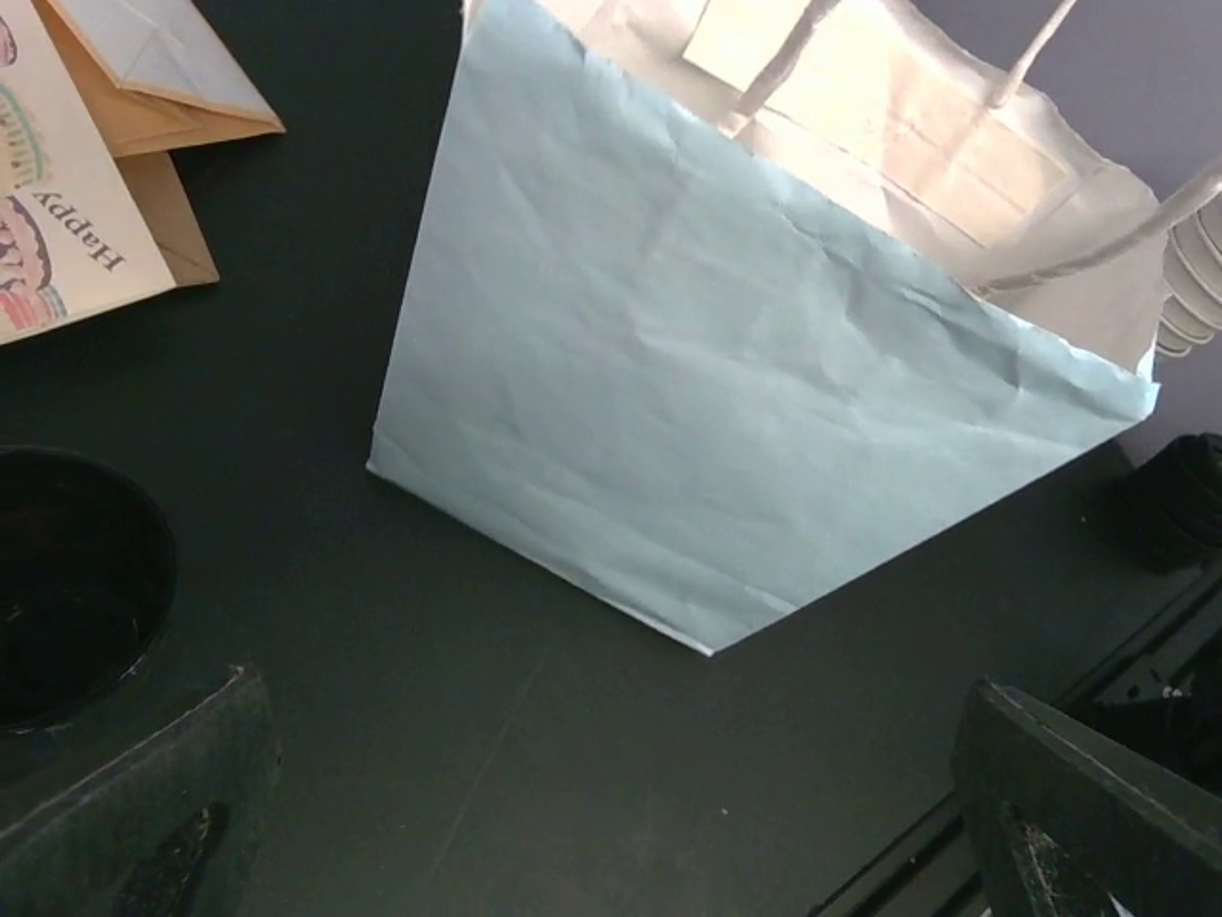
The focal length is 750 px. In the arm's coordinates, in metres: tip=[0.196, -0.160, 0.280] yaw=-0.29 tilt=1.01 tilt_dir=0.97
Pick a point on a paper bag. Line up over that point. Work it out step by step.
Paper bag: pixel (79, 249)
Going straight down, the gripper lands at: (345, 816)
Offset right in the picture ≈ -0.159 m
Offset up in the picture ≈ 0.225 m
Picture right, in the arm's axes = (cos(yaw), sin(yaw)) = (cos(-0.29), sin(-0.29)) = (0.958, -0.286)
Picture up, in the arm's axes = (-sin(yaw), cos(yaw)) = (0.286, 0.958)
Move = offset right * picture right + offset up * picture up = -0.159 * (0.958, -0.286) + 0.225 * (0.286, 0.958) = (-0.088, 0.261) m
Target = tip + move = (0.196, -0.160) + (-0.088, 0.261) = (0.108, 0.101) m
Distance to move = sqrt((-0.088)^2 + 0.261^2) = 0.275 m
Lined up already (within 0.02 m)? 0.275 >= 0.02, so no
